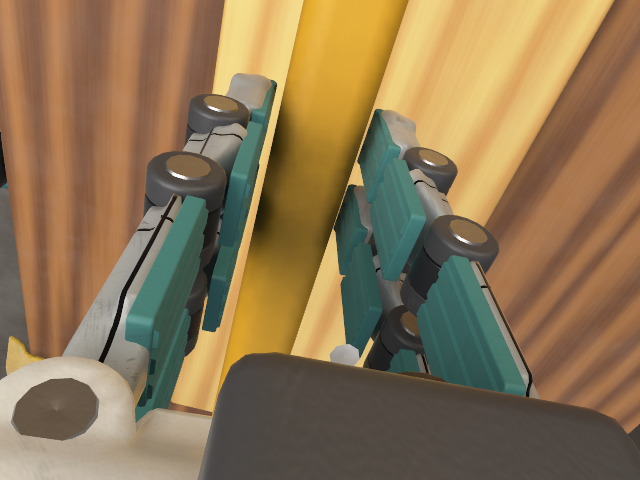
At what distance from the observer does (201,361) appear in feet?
2.087

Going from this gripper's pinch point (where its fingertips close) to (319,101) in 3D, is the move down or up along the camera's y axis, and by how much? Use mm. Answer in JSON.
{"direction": "up", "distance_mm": 23}

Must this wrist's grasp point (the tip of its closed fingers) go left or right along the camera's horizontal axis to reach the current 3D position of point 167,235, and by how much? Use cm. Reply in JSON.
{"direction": "left", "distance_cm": 2.0}

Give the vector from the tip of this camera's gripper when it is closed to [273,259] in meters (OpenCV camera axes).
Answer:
(-0.012, 0.021, 0.016)

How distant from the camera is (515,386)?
0.237 ft

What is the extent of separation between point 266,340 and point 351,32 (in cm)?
11.4

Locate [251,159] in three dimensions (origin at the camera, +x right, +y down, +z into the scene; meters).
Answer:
(-0.015, -0.017, 0.106)

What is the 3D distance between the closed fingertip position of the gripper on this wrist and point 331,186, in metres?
0.008

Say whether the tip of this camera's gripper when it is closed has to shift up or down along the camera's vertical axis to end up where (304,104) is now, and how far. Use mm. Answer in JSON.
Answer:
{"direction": "up", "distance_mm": 22}

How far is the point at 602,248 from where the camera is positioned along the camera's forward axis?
0.515 meters

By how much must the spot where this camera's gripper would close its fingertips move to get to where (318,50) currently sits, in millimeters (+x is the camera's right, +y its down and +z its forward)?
(3, -34, -23)

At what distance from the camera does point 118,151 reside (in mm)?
501

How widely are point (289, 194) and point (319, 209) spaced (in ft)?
0.035

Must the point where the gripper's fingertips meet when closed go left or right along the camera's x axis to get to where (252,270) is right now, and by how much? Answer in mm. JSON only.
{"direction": "left", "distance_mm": 20}

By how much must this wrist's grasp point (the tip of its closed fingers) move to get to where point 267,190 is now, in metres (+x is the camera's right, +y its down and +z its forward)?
(-0.013, -0.001, 0.005)

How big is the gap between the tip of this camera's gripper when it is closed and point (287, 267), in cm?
3.1

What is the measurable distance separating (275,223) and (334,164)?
1.10 inches

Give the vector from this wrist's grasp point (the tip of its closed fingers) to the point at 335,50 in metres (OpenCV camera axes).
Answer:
(0.008, -0.034, -0.023)

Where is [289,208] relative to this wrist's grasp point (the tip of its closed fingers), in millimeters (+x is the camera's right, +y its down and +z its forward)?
(-6, 5, 4)

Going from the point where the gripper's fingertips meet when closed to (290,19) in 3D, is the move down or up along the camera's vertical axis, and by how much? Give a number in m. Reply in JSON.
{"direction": "up", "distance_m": 0.157}
